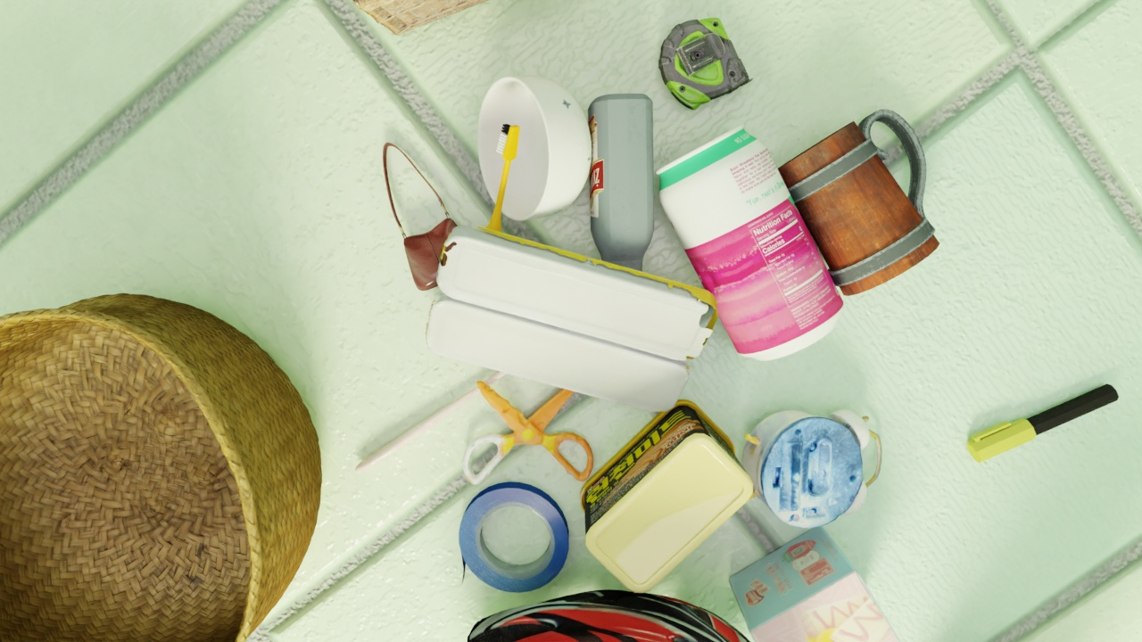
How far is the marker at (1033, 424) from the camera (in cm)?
67.5
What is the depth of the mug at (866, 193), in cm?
62.9
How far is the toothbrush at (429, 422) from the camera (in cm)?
68.2
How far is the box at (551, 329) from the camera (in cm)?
62.4
